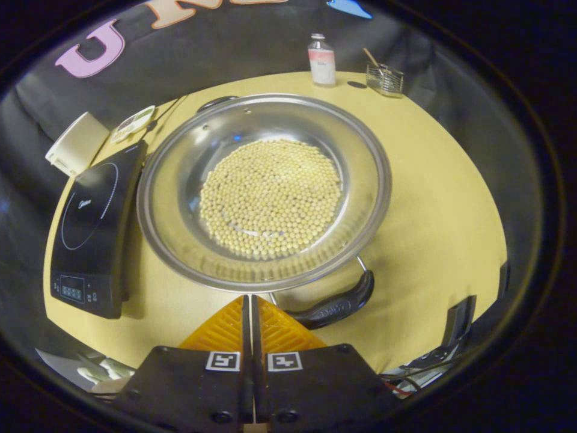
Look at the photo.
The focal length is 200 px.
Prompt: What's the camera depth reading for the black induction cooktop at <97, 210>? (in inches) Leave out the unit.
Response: 7.8

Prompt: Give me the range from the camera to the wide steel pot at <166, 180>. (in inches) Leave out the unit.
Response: 8.4

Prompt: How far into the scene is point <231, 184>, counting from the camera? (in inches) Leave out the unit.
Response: 10.1

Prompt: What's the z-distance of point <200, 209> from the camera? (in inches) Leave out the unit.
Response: 9.6

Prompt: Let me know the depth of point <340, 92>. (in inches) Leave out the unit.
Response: 14.9

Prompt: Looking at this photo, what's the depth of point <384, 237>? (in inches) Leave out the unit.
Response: 8.7

